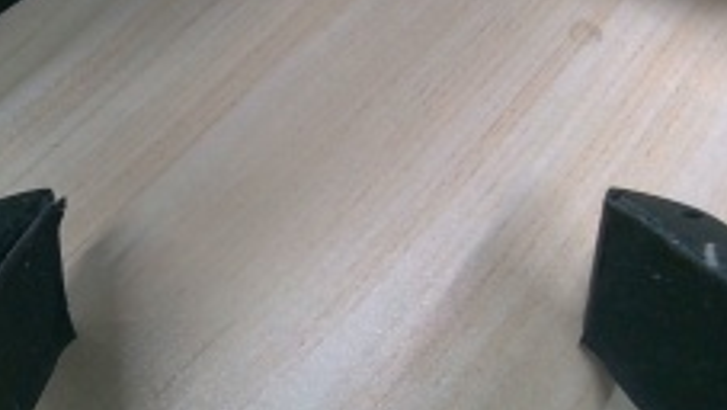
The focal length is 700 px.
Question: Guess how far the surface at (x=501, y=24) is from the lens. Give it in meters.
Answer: 0.136 m

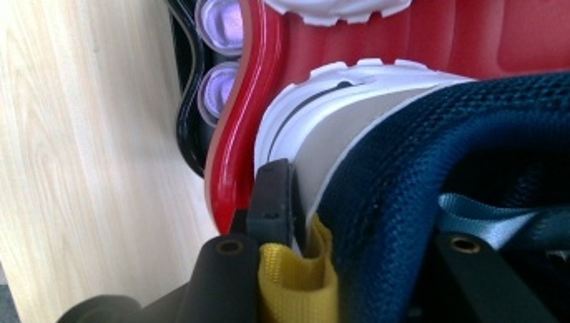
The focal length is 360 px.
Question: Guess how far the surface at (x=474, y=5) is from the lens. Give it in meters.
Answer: 0.150 m

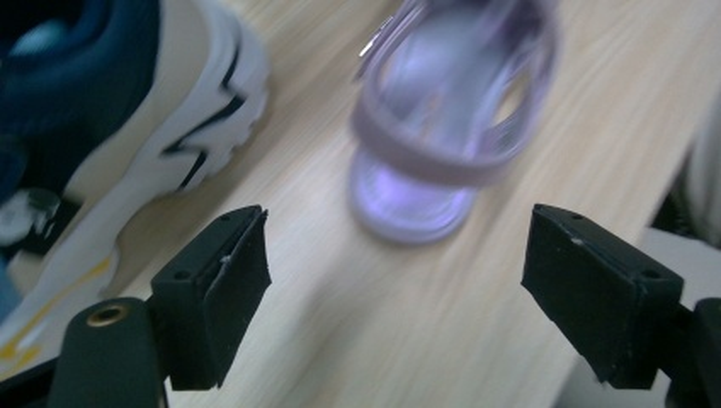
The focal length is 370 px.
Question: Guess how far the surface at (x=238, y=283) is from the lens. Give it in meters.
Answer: 0.079 m

